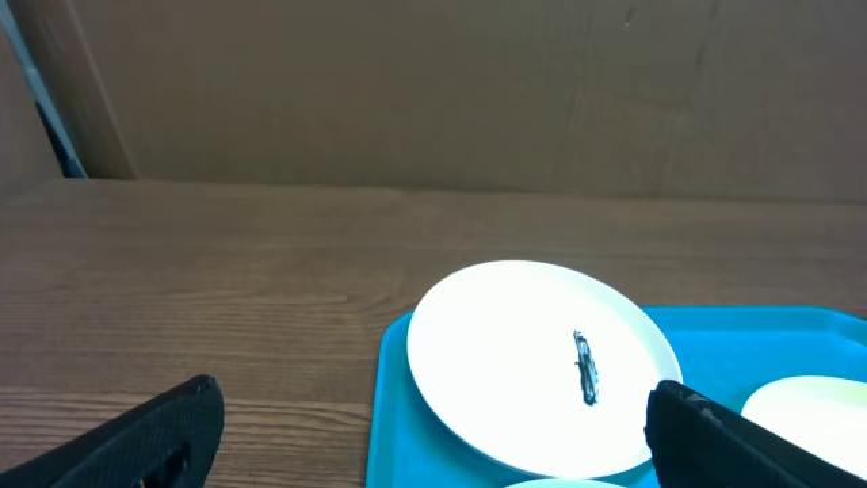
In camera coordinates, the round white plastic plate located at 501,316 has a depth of thirty-five centimetres.
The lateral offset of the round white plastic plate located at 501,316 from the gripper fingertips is five centimetres to the right.
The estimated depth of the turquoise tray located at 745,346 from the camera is thirty-five centimetres.
